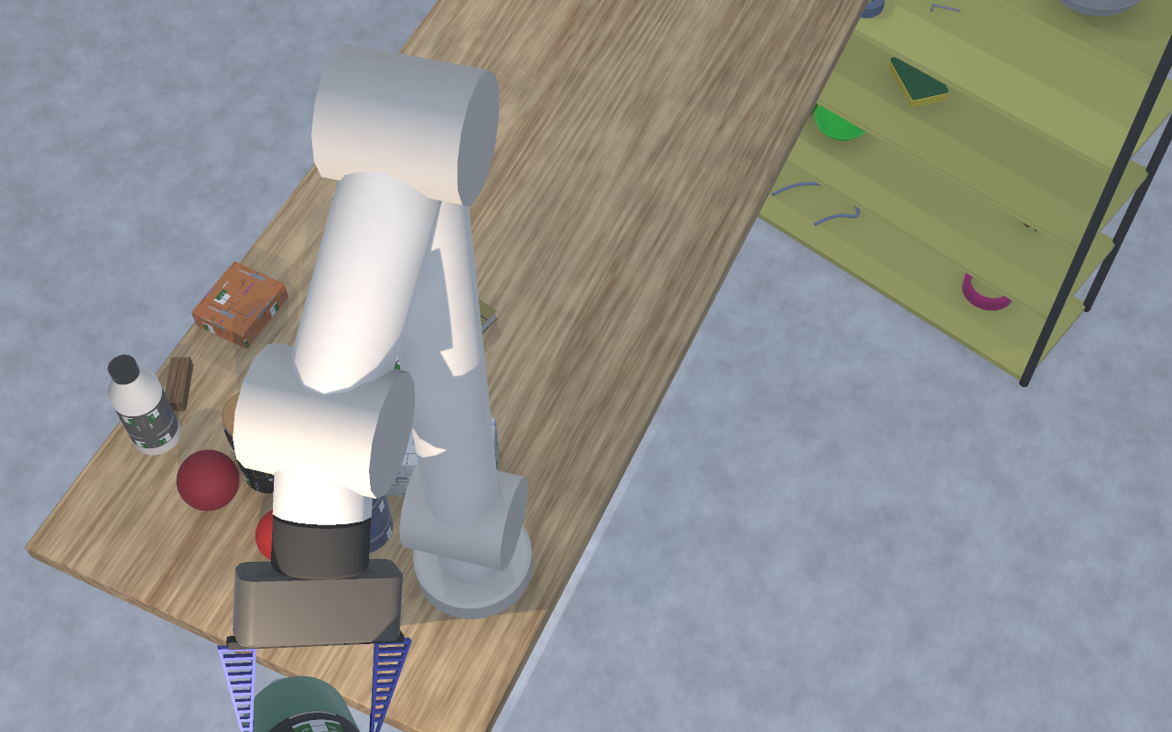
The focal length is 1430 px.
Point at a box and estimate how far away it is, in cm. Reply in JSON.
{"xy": [240, 305], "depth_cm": 169.1}
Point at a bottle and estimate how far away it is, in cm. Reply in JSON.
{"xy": [142, 406], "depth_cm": 153.3}
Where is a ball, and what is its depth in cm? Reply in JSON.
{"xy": [208, 479], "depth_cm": 152.3}
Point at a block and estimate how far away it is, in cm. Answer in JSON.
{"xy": [179, 382], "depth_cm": 164.4}
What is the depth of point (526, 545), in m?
1.50
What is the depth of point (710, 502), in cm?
249.6
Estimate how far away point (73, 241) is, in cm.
284.2
